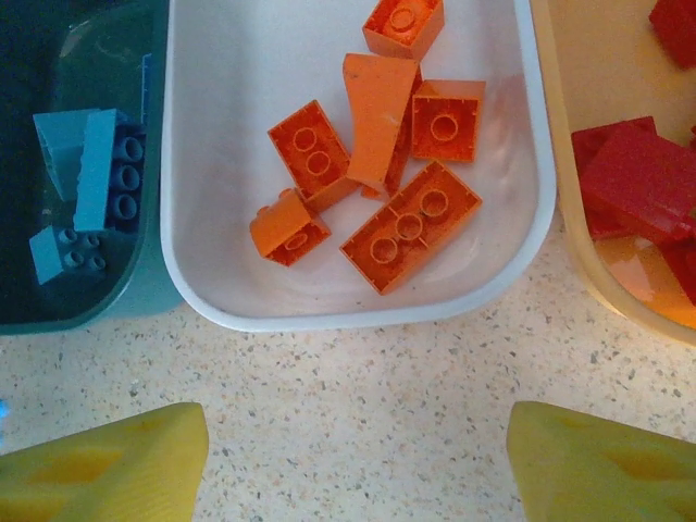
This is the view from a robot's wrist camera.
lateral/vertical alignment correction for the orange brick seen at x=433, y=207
right by 3.8 cm / up by 0.7 cm
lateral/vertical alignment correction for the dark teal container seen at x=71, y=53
left by 20.8 cm / up by 7.5 cm
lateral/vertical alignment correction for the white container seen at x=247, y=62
left by 6.5 cm / up by 6.9 cm
